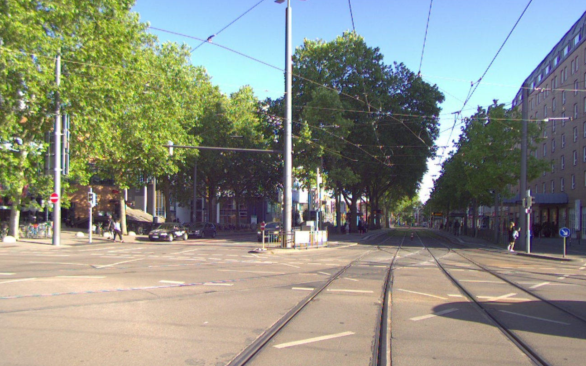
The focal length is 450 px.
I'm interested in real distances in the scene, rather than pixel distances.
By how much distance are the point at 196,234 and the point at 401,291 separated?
30.8 metres

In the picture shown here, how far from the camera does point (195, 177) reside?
5650 centimetres

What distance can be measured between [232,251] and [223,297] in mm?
13367

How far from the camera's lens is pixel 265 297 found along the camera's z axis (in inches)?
356

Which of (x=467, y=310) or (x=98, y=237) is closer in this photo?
(x=467, y=310)

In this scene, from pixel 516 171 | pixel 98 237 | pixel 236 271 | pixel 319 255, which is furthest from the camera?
pixel 98 237

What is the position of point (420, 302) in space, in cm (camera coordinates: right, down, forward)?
(244, 222, 878)

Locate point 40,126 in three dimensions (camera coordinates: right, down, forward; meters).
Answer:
(-17.78, -3.85, 30.14)

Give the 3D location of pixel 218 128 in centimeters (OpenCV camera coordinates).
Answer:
(-890, -613, 5262)

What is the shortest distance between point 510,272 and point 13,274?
596 inches

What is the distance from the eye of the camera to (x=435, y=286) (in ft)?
36.6

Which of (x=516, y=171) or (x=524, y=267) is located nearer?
(x=524, y=267)

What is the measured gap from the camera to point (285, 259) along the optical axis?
18.5 m

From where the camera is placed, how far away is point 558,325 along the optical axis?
715 cm

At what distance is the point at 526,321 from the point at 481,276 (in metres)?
6.59

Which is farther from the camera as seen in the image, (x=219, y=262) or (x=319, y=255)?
(x=319, y=255)

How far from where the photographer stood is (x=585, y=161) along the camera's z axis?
54.5 m

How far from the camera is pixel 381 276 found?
1310 cm

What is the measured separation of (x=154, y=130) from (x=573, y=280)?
3013cm

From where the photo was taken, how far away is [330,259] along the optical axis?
732 inches

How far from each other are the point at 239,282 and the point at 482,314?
5532 millimetres

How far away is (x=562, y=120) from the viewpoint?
62196 millimetres

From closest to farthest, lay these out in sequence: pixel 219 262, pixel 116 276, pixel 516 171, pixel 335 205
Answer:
pixel 116 276
pixel 219 262
pixel 516 171
pixel 335 205
